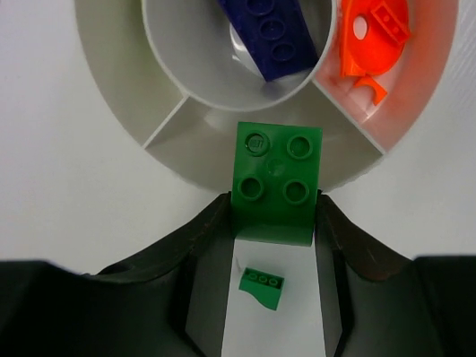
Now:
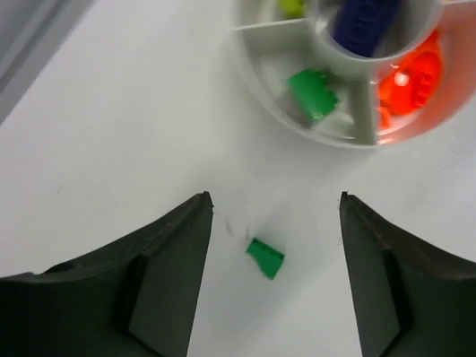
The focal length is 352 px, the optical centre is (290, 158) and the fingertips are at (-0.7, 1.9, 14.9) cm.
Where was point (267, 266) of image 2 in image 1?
[265, 298]
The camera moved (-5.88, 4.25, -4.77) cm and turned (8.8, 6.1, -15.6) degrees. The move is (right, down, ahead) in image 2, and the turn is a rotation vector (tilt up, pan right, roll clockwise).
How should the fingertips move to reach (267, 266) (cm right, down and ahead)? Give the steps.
Match in image 1: (265, 298)
Lens distortion: small
Without the rotation = (265, 298) rotated by (-8.8, -6.1, 15.6) degrees = (175, 349)
Shift in x = 175 - 267 = -92 px
Pixels from centre = 175 - 290 = -115 px
Depth = (focal length * move right - pixels from centre * move ahead) / shift = (352 * (-5.88) - (-115) * (-4.77)) / (-92) = (-2069.76 - 548.55) / (-92) = -2618.31 / (-92) = 28.5 cm
Right of the camera = (x - centre x) * depth / focal length = (267 - 290) * 28.5 / 352 = -1.9 cm
Down from the camera = (y - centre y) * depth / focal length = (266 - 158) * 28.5 / 352 = 8.7 cm
Offset = (right, down, depth) - fingertips = (-1.9, 8.7, 28.5) - (-0.7, 1.9, 14.9) = (-1.2, 6.8, 13.6) cm
Would the fingertips close on that exact spot? no
